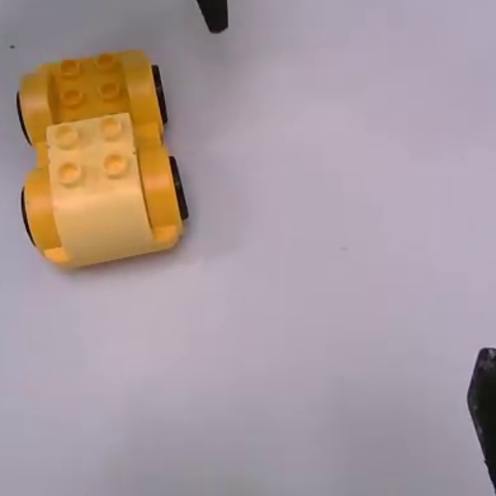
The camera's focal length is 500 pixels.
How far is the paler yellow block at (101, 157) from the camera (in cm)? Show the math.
True size: about 5.0 cm
Opposite edges: (32, 171), (163, 145)
Size in the image = sqrt((163 - 32)^2 + (171 - 145)^2) = 134 px
Distance from the camera = focal length * true size / size in the image = 500 * 5.0 / 134 = 18.7 cm
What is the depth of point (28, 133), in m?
0.20
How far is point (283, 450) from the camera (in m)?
0.17
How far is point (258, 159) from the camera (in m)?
0.23
